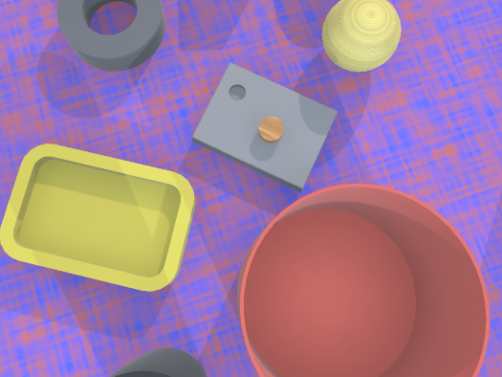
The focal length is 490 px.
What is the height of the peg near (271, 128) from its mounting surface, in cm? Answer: 0.6
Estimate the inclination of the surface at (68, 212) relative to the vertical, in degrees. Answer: 90
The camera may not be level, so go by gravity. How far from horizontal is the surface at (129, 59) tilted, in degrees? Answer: 90
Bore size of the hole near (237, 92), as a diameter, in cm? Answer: 1.0
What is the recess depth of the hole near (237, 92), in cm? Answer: 0.3
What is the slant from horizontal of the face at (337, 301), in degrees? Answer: 0
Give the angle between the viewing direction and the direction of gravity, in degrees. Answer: 10
